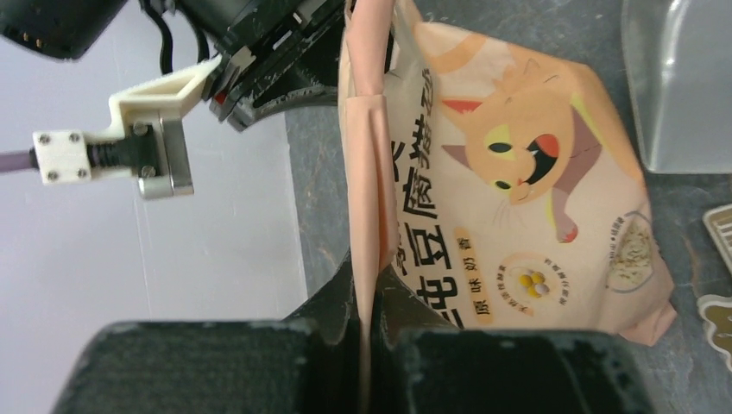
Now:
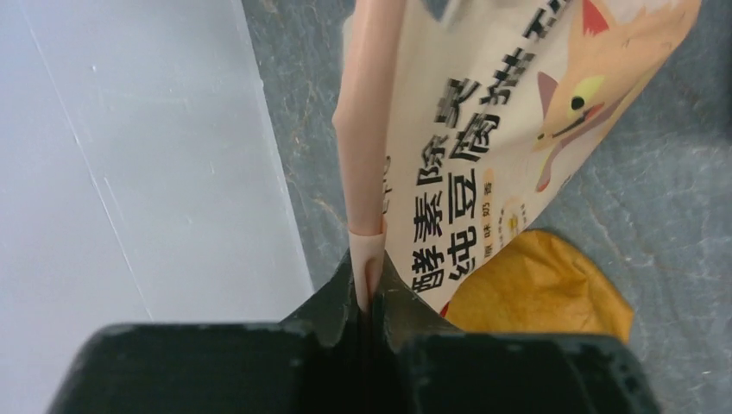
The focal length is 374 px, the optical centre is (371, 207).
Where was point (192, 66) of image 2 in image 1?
[233, 129]
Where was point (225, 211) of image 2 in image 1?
[239, 250]
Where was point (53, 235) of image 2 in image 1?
[92, 243]
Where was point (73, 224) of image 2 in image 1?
[110, 237]
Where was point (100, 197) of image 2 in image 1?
[136, 219]
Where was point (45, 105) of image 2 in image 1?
hidden
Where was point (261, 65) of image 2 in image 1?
[289, 132]
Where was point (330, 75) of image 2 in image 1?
[333, 135]
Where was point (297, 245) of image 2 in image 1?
[304, 294]
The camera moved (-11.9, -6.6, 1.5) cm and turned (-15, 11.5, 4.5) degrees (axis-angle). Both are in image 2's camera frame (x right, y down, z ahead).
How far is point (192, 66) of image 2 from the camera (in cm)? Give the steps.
Same point in image 1: (233, 129)
Lens distortion: small
Corrected for the turn = (233, 129) rotated by (15, -11.5, -4.5) degrees = (108, 20)
Shift in x = 108 - 192 = -84 px
Pixels from centre = 108 - 371 = -263 px
Depth = (focal length · move right - pixels from centre · move ahead) / shift = (374 · (-11.9) - (-263) · 1.5) / (-84) = (-4450.6 - (-394.5)) / (-84) = -4056.1 / (-84) = 48.3 cm
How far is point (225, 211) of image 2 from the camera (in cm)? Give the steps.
Same point in image 1: (239, 250)
Lens distortion: small
Corrected for the turn = (239, 250) rotated by (15, -11.5, -4.5) degrees = (147, 165)
Shift in x = 147 - 225 = -78 px
Pixels from centre = 147 - 371 = -224 px
Depth = (focal length · move right - pixels from centre · move ahead) / shift = (374 · (-11.9) - (-224) · 1.5) / (-78) = (-4450.6 - (-336)) / (-78) = -4114.6 / (-78) = 52.8 cm
